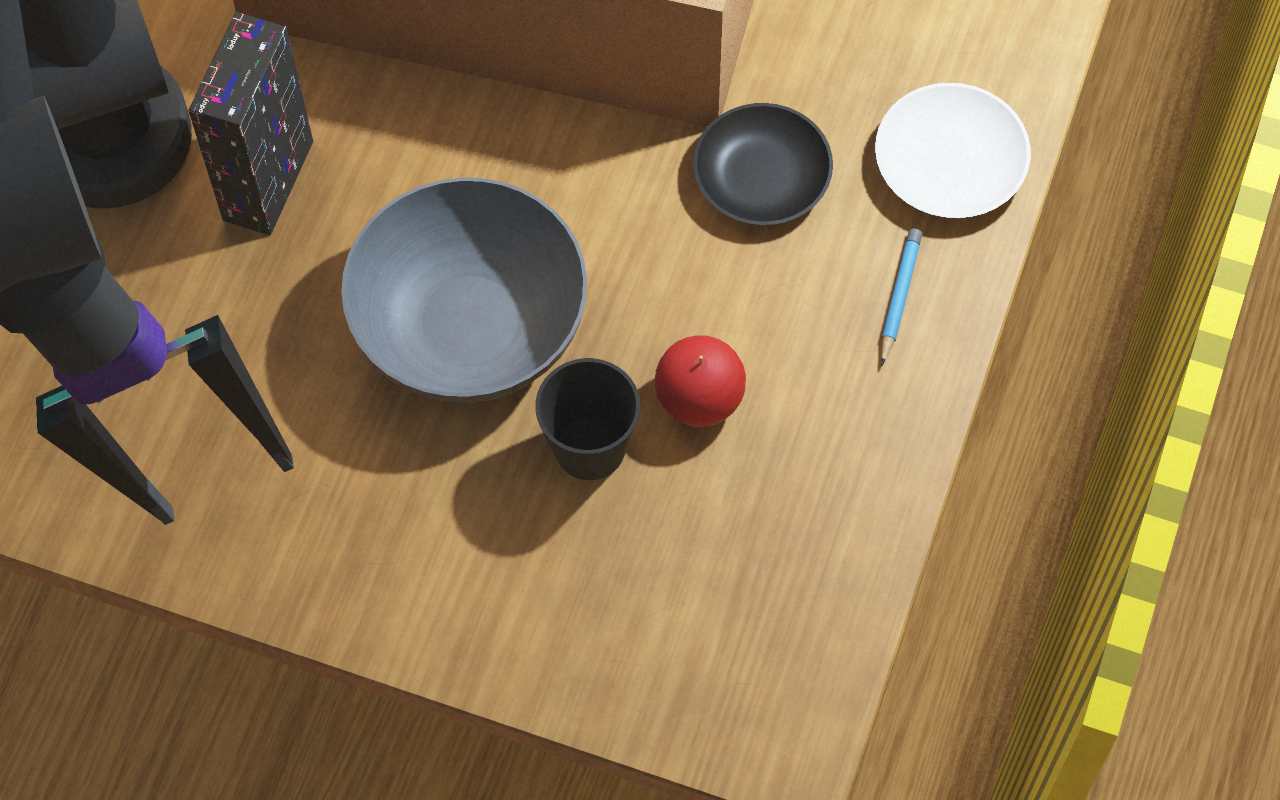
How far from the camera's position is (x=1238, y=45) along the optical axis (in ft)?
8.23

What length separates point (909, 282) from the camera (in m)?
2.05

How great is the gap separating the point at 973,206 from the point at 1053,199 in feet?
3.62

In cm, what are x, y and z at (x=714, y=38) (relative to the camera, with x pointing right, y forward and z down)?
(5.6, 199.7, -27.2)

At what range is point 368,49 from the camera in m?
2.14

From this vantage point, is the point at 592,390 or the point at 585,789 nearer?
the point at 592,390

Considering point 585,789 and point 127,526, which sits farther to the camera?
point 585,789

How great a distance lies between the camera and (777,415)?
2.01 meters

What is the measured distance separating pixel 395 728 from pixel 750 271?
1004mm

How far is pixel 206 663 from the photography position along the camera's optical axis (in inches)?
114.83

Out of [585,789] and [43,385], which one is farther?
[585,789]

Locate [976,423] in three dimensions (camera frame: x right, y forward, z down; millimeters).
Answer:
(384, 3030, 27)

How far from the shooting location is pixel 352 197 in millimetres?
2092

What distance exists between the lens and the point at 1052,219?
3.14 metres

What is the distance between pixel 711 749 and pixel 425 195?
477 millimetres

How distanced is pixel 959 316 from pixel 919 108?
180 mm

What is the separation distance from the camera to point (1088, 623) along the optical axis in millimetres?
1800
